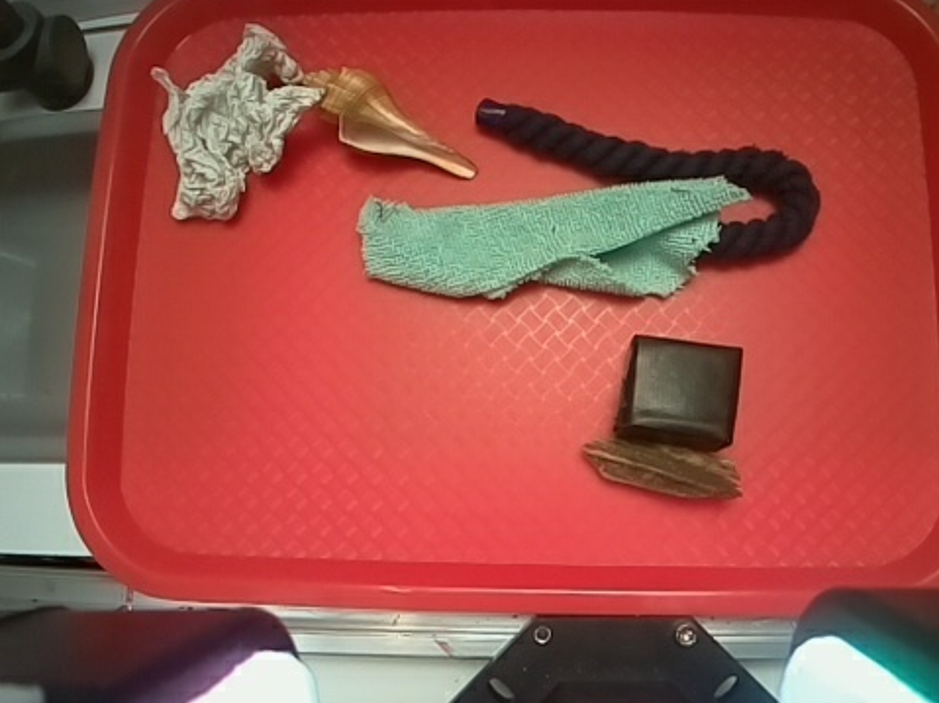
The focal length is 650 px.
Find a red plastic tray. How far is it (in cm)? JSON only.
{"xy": [514, 508], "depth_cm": 30.3}
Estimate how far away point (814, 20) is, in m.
0.32
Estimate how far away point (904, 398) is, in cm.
30.5
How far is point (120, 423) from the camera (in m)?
0.31
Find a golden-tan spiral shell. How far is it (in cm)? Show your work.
Position in the image: (391, 126)
Opposite edges: (364, 151), (400, 110)
Span in the image = sqrt((400 - 364)^2 + (151 - 110)^2) = 55 px
Physical span ≈ 2.7 cm
Depth = focal length * physical span / span in the image = 650 * 2.7 / 55 = 31.9 cm
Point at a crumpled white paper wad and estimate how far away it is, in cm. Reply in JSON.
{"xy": [224, 122], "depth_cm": 30.7}
